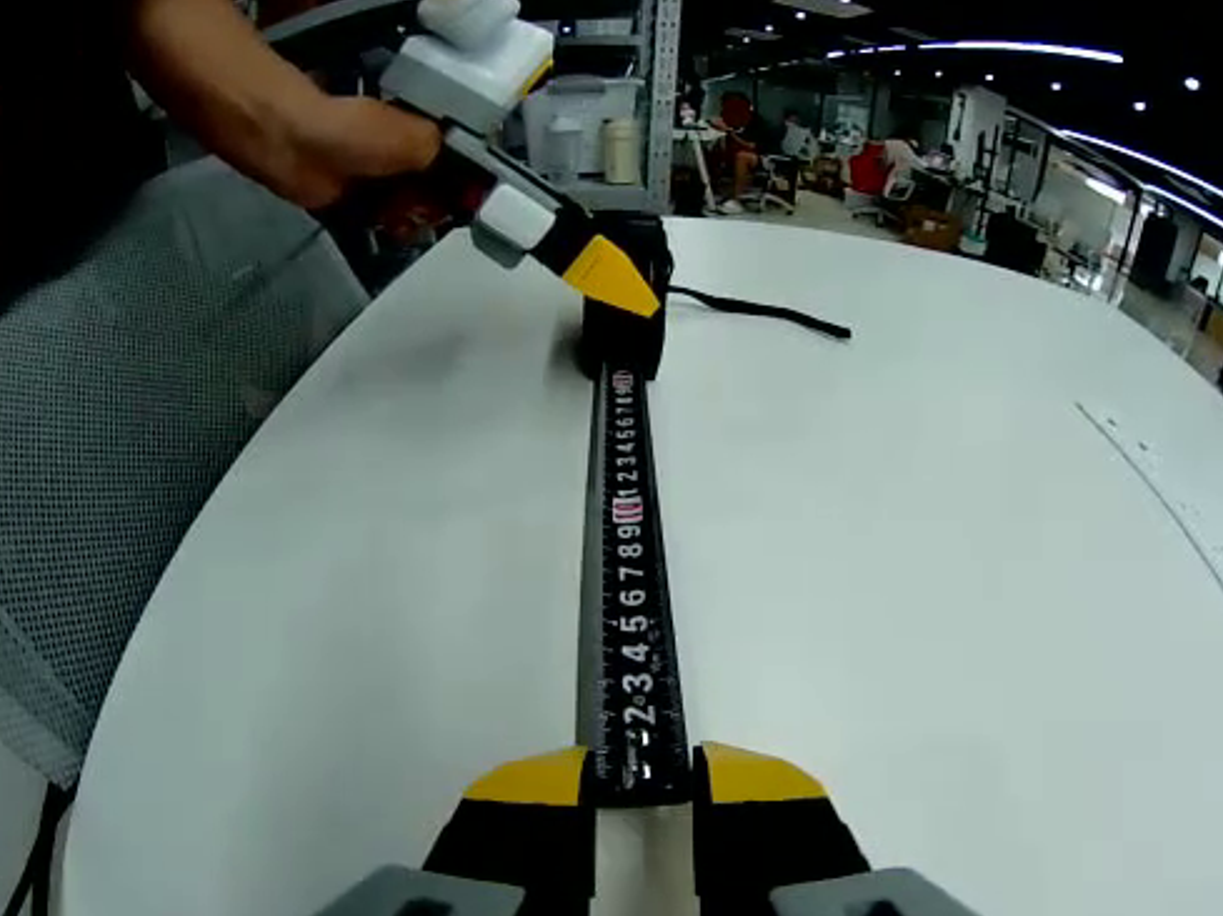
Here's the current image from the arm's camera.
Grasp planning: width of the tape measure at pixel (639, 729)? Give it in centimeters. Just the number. 2.4
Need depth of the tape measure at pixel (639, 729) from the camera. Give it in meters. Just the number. 0.122
